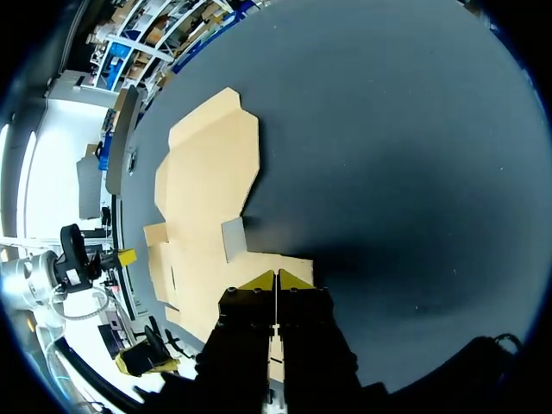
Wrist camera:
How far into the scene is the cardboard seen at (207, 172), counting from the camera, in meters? Its depth is about 0.228 meters.
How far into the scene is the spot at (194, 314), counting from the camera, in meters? Its depth is about 0.251 meters.
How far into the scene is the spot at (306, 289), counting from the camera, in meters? Its depth is about 0.083 meters.
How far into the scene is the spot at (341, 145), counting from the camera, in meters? Its depth is about 0.143 meters.
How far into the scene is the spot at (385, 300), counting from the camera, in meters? Its depth is about 0.117 meters.
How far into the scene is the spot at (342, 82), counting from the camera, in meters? Its depth is about 0.140 meters.
